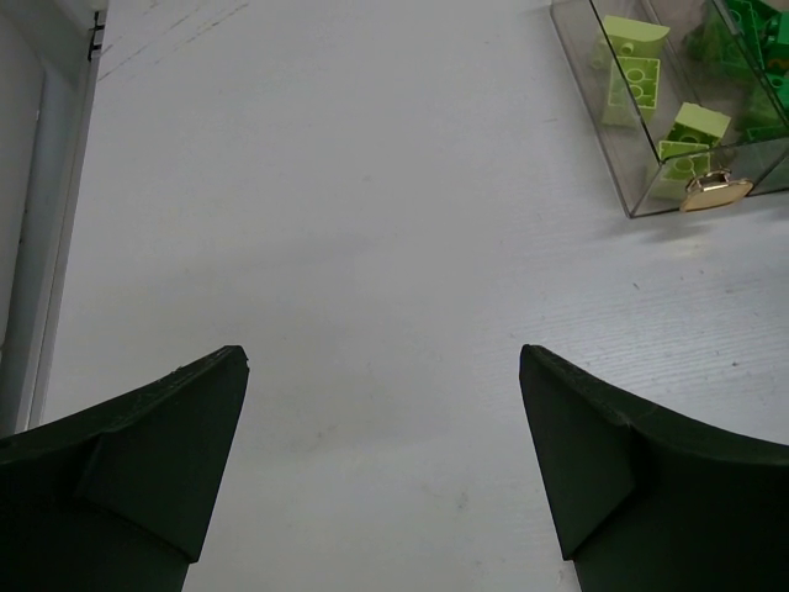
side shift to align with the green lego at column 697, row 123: Right by 20.7 cm.
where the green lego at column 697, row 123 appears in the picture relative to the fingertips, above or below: Above.
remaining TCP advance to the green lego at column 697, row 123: 21.2 cm.
